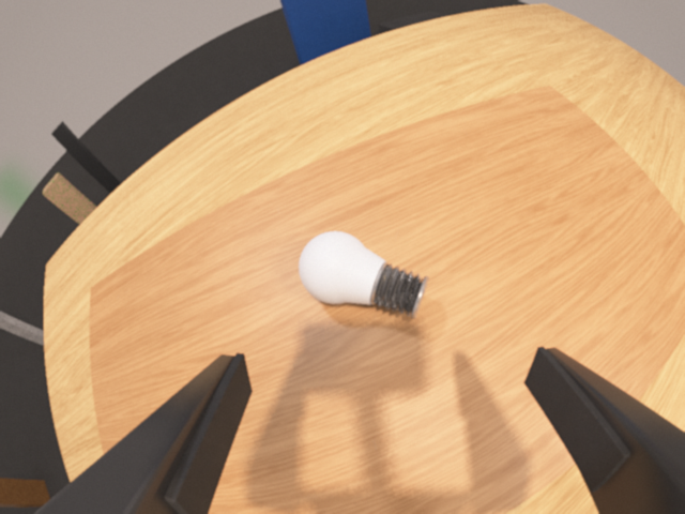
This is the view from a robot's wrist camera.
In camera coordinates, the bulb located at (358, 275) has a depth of 0.150 meters.
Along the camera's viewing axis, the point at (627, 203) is 0.171 meters out.
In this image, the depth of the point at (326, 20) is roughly 1.355 meters.
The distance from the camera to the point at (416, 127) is 0.245 meters.
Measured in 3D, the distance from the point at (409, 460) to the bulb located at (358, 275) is 0.110 meters.
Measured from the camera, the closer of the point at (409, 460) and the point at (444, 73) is the point at (409, 460).
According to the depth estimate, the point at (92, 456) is 0.150 meters from the camera.
